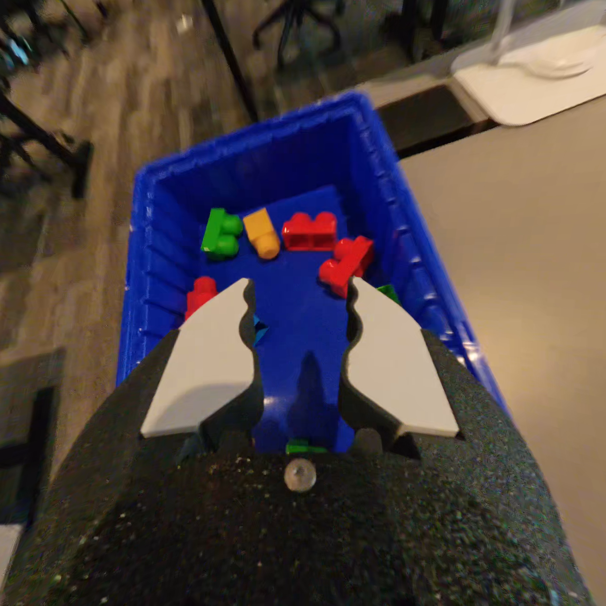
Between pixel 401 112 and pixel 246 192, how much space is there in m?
0.26

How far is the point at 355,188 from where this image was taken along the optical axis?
0.34 meters

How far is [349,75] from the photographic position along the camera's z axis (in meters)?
1.57

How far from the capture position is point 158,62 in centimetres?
216.4

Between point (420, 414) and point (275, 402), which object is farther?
point (275, 402)

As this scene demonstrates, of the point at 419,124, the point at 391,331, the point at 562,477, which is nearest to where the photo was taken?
the point at 391,331

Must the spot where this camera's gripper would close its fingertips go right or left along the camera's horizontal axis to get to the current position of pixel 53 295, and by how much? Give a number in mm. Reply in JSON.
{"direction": "left", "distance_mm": 1450}

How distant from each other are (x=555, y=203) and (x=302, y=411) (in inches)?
14.18

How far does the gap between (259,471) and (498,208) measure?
1.212 feet

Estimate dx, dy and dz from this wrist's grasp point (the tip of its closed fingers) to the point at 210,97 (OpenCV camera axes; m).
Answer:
(-0.666, -1.468, 1.687)

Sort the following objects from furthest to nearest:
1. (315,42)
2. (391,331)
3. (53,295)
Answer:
(315,42)
(53,295)
(391,331)

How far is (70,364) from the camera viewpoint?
4.208ft

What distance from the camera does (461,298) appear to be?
272 millimetres

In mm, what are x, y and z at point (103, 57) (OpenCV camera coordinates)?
(-1900, -2346, 2428)

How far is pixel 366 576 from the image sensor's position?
0.124 feet

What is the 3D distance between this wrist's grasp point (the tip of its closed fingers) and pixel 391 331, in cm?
6.5

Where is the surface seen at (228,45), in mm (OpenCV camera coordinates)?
(-410, -1417, 1401)

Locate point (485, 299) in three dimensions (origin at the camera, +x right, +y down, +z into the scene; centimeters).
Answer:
(19.2, -0.3, 26.7)

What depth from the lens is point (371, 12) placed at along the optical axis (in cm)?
173.0

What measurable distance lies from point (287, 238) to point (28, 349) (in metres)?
1.85

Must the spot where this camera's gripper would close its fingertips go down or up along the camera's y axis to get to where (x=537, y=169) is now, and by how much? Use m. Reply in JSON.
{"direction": "up", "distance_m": 0.147}

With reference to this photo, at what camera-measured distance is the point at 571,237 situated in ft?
0.88

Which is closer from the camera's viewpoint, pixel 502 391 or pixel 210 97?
pixel 502 391

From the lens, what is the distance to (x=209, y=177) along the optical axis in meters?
0.31

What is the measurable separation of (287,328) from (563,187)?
351 millimetres

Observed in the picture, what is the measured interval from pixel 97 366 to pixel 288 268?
55.04 inches

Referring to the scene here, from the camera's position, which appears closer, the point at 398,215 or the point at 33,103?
the point at 398,215
